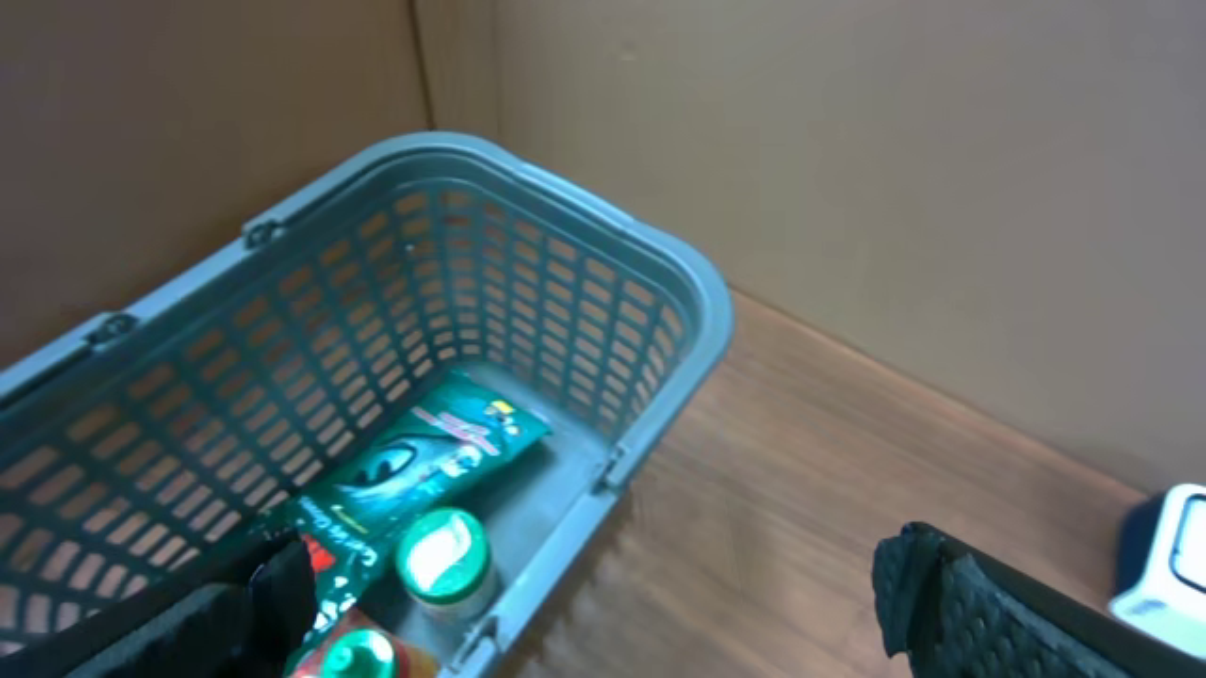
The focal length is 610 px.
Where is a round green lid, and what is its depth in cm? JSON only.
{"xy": [445, 543], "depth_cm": 43.5}
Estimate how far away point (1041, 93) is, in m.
0.46
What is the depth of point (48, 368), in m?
0.31
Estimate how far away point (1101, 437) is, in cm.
62.8
